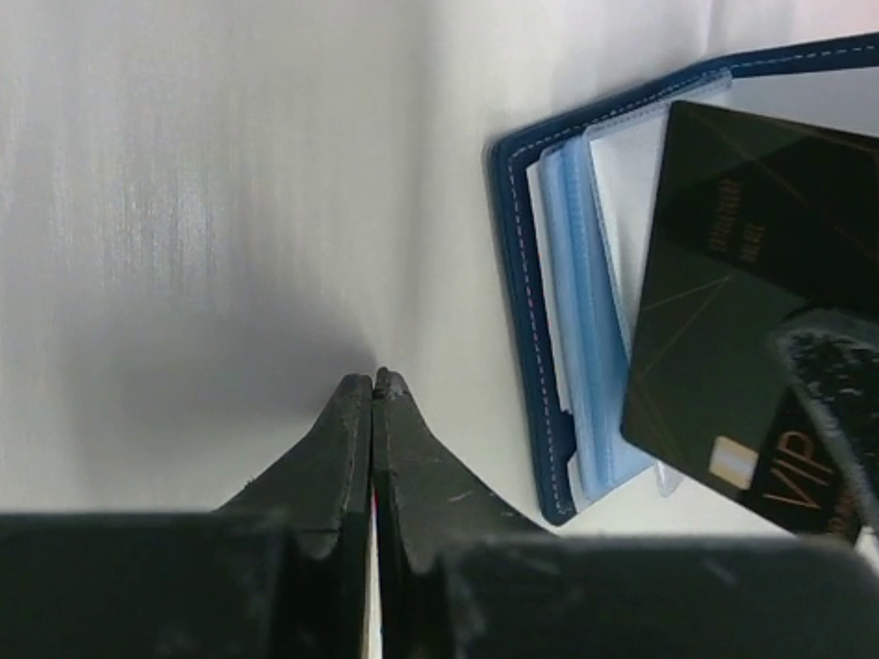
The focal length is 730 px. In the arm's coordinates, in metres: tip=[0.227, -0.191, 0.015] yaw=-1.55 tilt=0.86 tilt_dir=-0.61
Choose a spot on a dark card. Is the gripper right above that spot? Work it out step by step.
Dark card: at (781, 218)
Spot straight below the gripper: (368, 388)
Gap right in the image: about 0.059 m
Gap up in the image: about 0.036 m
Image right, in the arm's axes = (cos(yaw), sin(yaw)) = (cos(-1.55), sin(-1.55)) = (0.021, -1.000)
Image up, in the arm's axes = (-sin(yaw), cos(yaw)) = (1.000, 0.021)
Move = gap right * image right + gap up * image up = 0.059 * (0.021, -1.000) + 0.036 * (1.000, 0.021) = (0.037, -0.058) m
New position = tip + move = (0.227, -0.191) + (0.037, -0.058) = (0.264, -0.249) m
Distance to move = sqrt(0.037^2 + (-0.058)^2) = 0.069 m
Lined up (within 0.02 m)? 0.069 >= 0.02, so no
